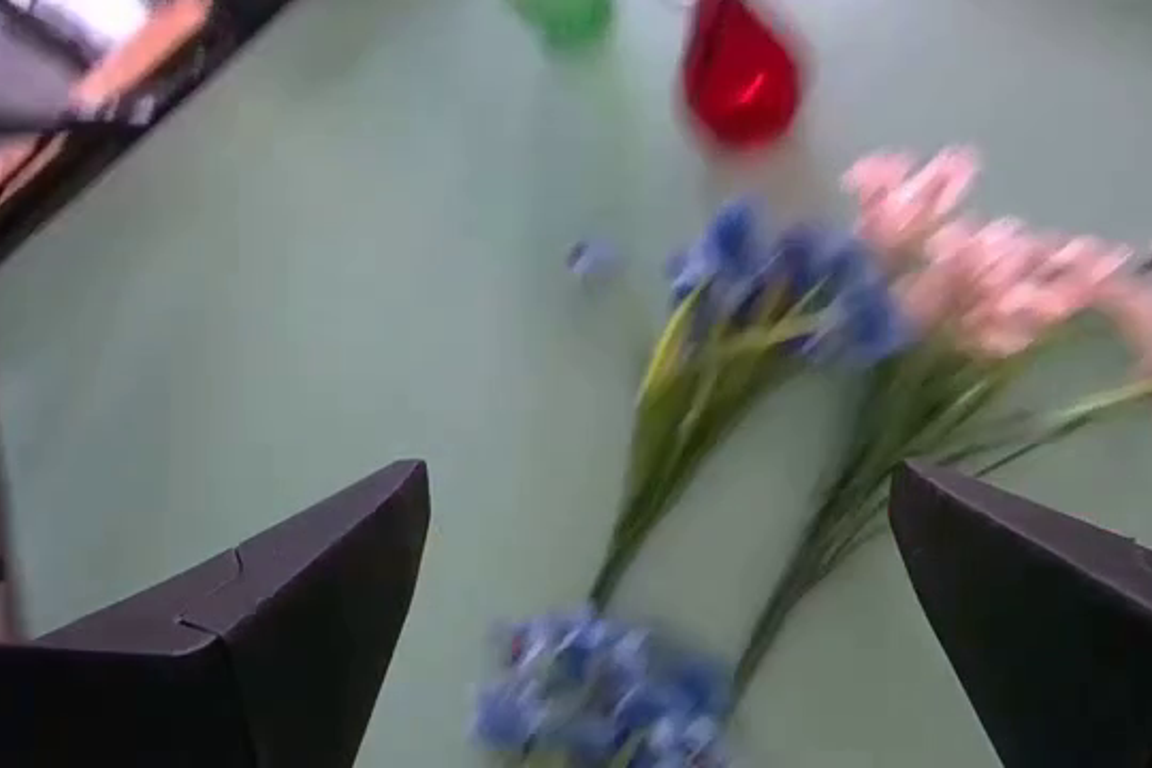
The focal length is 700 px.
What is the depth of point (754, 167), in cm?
37.4
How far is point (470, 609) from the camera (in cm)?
33.8
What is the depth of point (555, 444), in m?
0.354
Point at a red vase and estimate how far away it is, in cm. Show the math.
Pixel: (743, 73)
Edges: (681, 76), (801, 76)
Apparent size = 801 - 681 = 120 px
True size ≈ 6.0 cm
Distance from the camera = focal length * true size / apparent size = 700 * 6.0 / 120 = 35.0 cm
